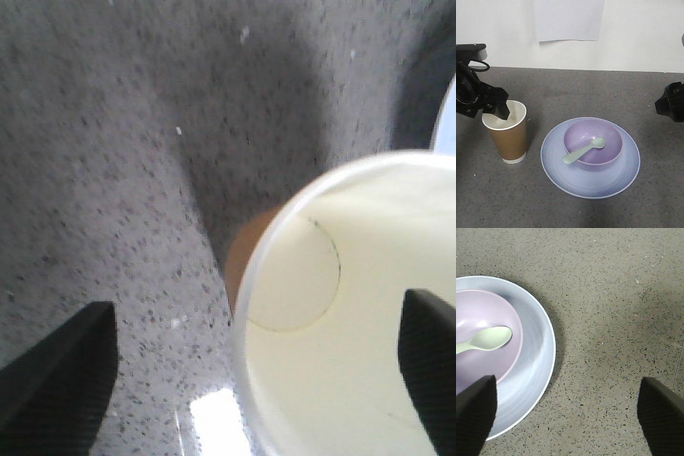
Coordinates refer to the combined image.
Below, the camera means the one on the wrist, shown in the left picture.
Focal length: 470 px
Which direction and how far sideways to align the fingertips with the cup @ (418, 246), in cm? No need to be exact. Something like 6 cm to the right.
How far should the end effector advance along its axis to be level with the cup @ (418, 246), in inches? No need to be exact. The cup @ (418, 246) is 2 in ahead.
